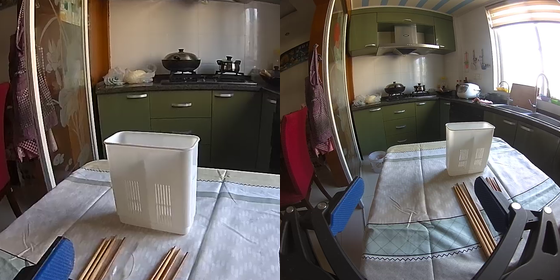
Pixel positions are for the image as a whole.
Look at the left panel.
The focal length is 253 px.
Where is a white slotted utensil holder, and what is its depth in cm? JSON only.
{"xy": [153, 180], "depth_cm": 38.7}
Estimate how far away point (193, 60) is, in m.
1.881
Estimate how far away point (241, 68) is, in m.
2.245
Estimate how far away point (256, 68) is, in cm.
224.2
